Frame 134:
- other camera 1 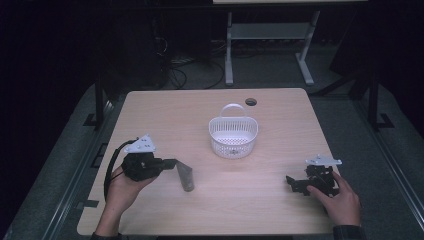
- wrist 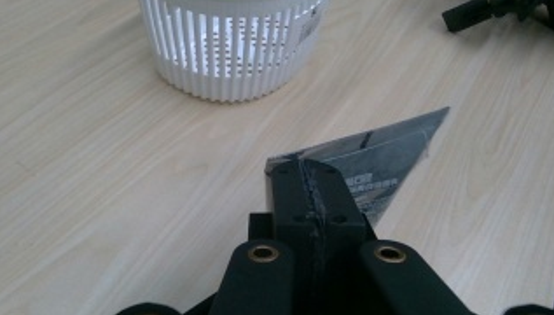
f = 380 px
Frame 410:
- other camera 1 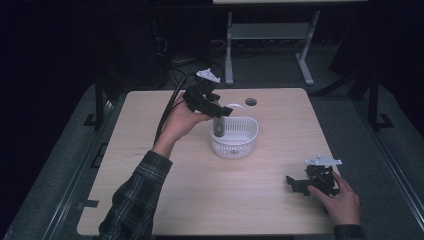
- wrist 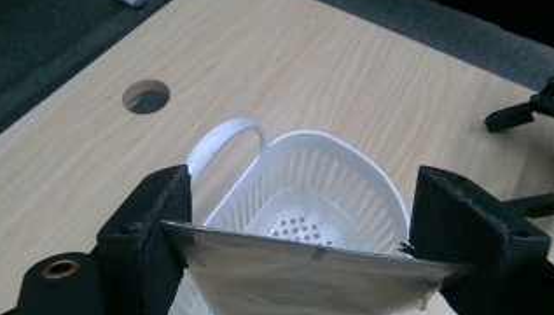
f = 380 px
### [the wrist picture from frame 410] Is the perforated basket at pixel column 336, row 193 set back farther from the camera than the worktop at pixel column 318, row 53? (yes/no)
no

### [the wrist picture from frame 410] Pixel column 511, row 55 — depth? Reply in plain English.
The distance from the camera to pixel column 511, row 55 comes out to 134.7cm.

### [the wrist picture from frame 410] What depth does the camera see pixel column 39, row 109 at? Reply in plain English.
Pixel column 39, row 109 lies at roughly 38.3cm from the camera.

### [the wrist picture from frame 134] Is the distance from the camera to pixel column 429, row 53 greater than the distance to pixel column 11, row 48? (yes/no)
yes

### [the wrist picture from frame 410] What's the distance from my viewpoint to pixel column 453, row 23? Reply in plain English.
The camera is separated from pixel column 453, row 23 by 142.7cm.

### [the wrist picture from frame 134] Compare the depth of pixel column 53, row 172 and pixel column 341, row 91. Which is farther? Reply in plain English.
Of pixel column 53, row 172 and pixel column 341, row 91, the one farther from the camera is pixel column 341, row 91.

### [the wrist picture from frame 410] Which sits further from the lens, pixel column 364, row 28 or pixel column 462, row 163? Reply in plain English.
Of the two, pixel column 462, row 163 and pixel column 364, row 28, the farther is pixel column 364, row 28.

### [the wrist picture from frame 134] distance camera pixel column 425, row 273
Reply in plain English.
The depth at pixel column 425, row 273 is 6.8cm.

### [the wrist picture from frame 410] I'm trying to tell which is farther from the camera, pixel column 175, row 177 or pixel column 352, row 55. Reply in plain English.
Of the two, pixel column 175, row 177 and pixel column 352, row 55, the farther is pixel column 352, row 55.

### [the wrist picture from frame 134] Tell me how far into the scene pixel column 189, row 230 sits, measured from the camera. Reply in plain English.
Measured from the camera, pixel column 189, row 230 is 23.8cm away.

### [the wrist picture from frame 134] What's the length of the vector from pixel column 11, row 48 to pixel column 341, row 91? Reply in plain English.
The distance separating pixel column 11, row 48 and pixel column 341, row 91 is roughly 27.7cm.

